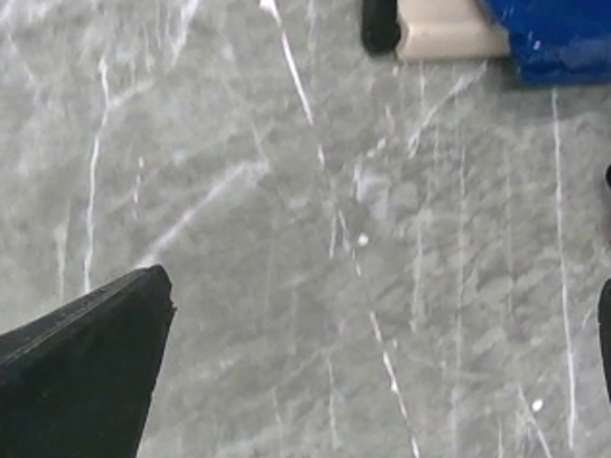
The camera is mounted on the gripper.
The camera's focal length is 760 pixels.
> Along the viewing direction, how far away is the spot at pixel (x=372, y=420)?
Roughly 40.4 cm
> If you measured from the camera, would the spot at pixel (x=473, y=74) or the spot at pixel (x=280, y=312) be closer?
The spot at pixel (x=280, y=312)
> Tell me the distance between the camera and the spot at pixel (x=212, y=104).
Roughly 43.8 cm
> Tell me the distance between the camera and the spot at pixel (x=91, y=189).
Roughly 40.1 cm
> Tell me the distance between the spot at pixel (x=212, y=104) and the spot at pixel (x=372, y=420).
Roughly 19.6 cm
